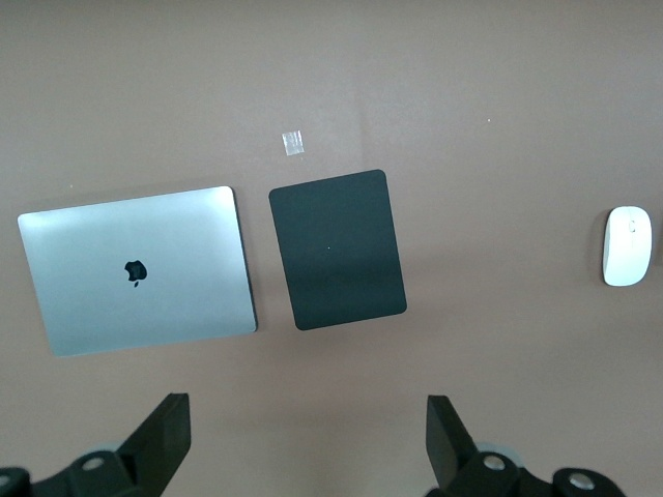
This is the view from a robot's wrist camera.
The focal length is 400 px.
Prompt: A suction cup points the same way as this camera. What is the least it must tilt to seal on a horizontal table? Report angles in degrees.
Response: 9 degrees

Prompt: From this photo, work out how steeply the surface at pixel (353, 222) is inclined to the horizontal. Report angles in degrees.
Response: 0 degrees

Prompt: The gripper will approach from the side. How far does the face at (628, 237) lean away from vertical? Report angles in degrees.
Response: 87 degrees

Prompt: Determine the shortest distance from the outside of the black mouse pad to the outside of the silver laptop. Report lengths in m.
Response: 0.047m

